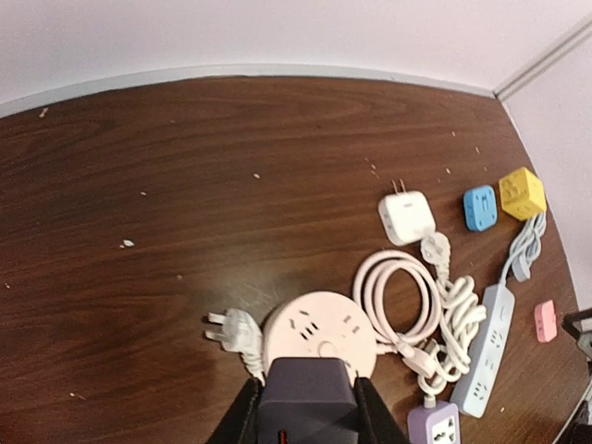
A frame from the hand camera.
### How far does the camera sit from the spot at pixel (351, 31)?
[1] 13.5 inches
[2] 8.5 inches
[1] 13.5 inches

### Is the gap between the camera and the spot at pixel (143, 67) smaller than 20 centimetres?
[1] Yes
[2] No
[2] No

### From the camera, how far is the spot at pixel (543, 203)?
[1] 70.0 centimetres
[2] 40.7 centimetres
[2] 40.7 centimetres

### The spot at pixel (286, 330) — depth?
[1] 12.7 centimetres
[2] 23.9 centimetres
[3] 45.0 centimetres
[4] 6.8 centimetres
[2] 23.9 centimetres

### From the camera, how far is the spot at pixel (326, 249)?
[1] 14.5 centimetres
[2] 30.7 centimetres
[2] 30.7 centimetres

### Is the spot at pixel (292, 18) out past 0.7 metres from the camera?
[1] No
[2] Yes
[1] No

